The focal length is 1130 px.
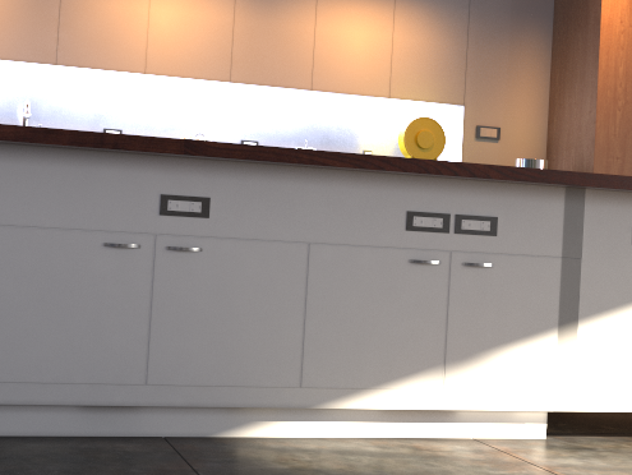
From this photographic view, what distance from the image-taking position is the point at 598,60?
6496 millimetres

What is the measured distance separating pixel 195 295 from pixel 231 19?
309cm

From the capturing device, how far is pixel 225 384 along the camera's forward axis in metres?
3.70

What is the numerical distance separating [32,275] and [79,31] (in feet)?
9.67

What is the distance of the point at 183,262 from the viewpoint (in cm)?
366

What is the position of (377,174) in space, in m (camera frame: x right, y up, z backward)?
(0.21, 0.22, -3.85)

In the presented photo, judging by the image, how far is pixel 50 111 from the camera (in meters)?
6.34

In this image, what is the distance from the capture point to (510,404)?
4.02 metres

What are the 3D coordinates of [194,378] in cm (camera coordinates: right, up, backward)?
(-39, -46, -367)

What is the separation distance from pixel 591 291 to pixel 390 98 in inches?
113

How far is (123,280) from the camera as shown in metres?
3.60

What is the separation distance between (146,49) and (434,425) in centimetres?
316

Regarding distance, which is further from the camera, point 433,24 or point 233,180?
point 433,24

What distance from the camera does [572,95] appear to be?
6.75 metres

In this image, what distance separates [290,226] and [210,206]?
28 cm

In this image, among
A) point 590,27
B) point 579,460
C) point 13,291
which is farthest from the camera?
point 590,27

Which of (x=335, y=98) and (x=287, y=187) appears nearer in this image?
(x=287, y=187)

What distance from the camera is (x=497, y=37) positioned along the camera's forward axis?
6907 mm

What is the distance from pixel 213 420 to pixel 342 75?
10.8 feet

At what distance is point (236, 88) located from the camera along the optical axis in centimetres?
666

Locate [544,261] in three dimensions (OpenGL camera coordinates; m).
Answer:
(0.82, -0.08, -4.05)

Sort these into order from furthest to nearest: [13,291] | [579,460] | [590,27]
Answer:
[590,27]
[579,460]
[13,291]
